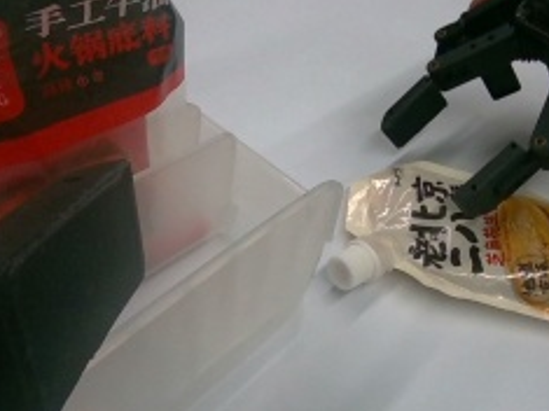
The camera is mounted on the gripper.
How far does the camera sit from the pouch near column 491, row 248? Report lengths in cm. Tell me briefly.
Answer: About 24.0 centimetres.
How far does the camera sit from pixel column 40, row 279? Report lengths in cm. Tell me briefly.
Answer: About 7.0 centimetres.
How far does the camera sit from pixel column 431, row 190? Report lengths in cm. Tell me briefly.
Answer: About 26.4 centimetres.
How far does the camera sit from pixel column 169, row 241? Report lengths in cm. Tell me briefly.
Answer: About 22.2 centimetres.
How far does the camera sit from pixel column 234, row 220? Report lengths in cm. Tell me briefly.
Answer: About 23.9 centimetres.
How far does the camera sit from pixel column 110, row 31? Report lengths in cm. Tell me briefly.
Answer: About 15.8 centimetres.
Check whether the distance from the camera to pixel column 484, row 330 exceeds 10 centimetres. (Y/N)
Answer: Y
